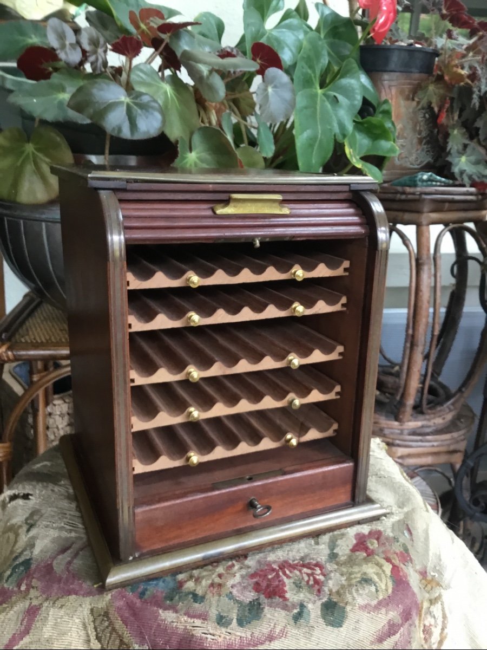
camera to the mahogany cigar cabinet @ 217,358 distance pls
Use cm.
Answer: It's roughly 73.7 cm from the lens.
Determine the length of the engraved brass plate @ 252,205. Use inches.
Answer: It's 2.6 in long.
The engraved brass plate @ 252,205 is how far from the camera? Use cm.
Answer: About 69.0 cm from the camera.
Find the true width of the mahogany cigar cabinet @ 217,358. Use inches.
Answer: About 11.3 in.
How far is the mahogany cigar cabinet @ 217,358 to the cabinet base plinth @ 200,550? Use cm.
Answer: Roughly 17.6 cm in a straight line.
